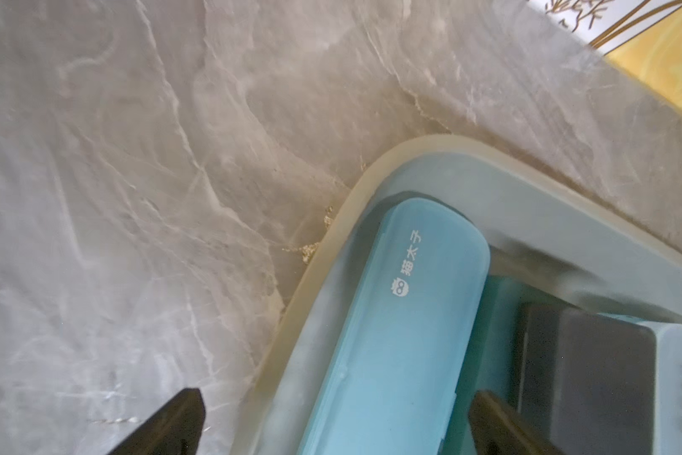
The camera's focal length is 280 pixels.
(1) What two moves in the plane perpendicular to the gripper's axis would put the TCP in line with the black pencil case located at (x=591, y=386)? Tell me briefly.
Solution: You'd move 13.5 cm to the right and 3.9 cm down.
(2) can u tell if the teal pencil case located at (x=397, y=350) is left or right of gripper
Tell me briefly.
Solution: Right, I think.
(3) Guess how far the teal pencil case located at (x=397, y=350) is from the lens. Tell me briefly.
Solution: 16.1 cm from the camera.
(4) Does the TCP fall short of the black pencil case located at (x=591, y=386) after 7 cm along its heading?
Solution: Nope.
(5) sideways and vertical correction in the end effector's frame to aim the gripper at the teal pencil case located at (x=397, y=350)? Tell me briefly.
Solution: You'd move 3.8 cm to the right and 3.4 cm down.
